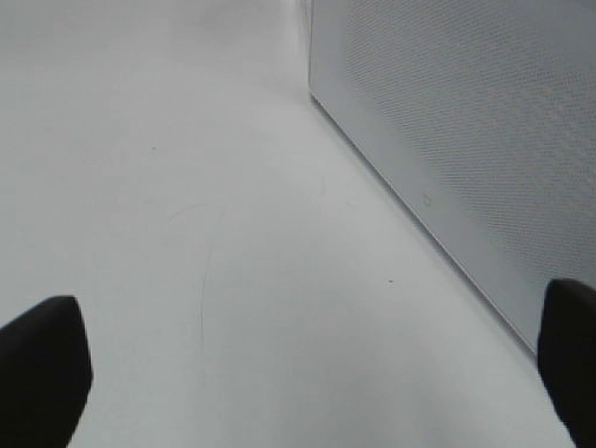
The tabletop @ [176, 184] and the oven @ [507, 127]: which of them is farther from the lens?
tabletop
farther from camera: the spot at [324, 404] or the spot at [84, 232]?
spot at [84, 232]
Which is closer: the spot at [81, 27], the spot at [485, 275]?
spot at [485, 275]
Camera-to-spot at [386, 133] range? (in cm) Digits only.
43.4
At what distance from the camera does the spot at [382, 58] appear? (in cm) Digits only.
40.3
Estimate the distance from the camera to the spot at [399, 290]. (in cm) Digits only.
40.2
Estimate the real-world distance between the spot at [81, 27] and the tabletop @ [176, 184]. (in cm) Digits only.
24.7
